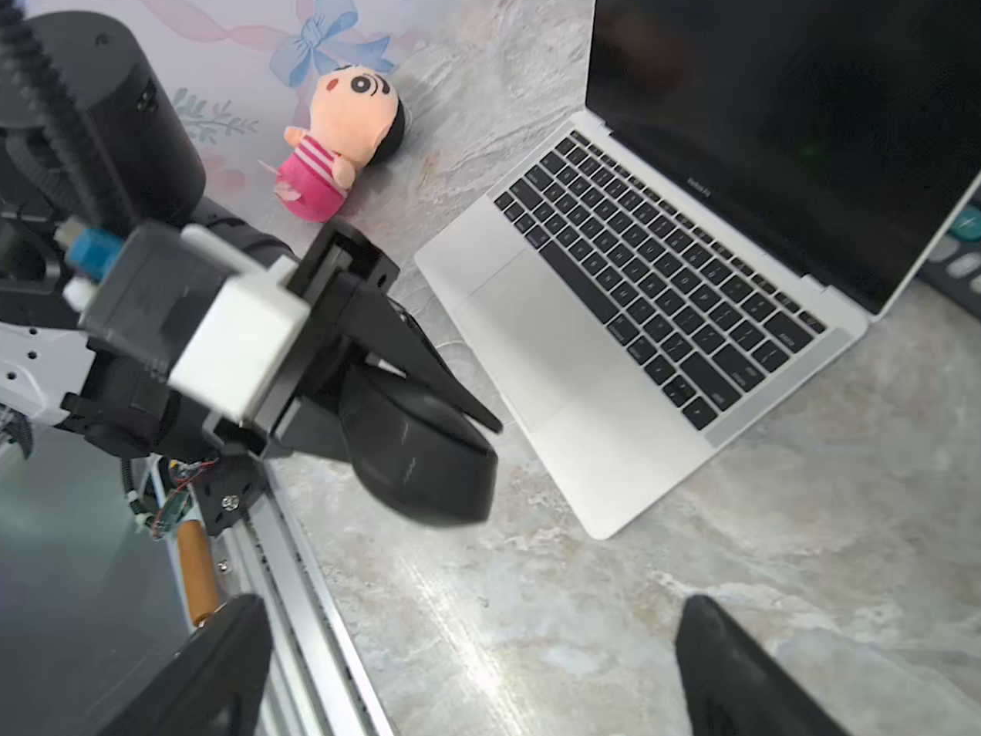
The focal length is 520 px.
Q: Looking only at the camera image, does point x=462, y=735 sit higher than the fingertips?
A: no
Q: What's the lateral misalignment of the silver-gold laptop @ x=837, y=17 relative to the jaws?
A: 18.6 centimeters to the right
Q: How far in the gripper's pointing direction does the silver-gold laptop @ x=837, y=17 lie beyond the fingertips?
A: 25.0 centimeters
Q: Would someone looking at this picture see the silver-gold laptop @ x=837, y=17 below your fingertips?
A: no
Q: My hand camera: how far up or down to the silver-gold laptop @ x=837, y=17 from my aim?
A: 10.3 centimeters up
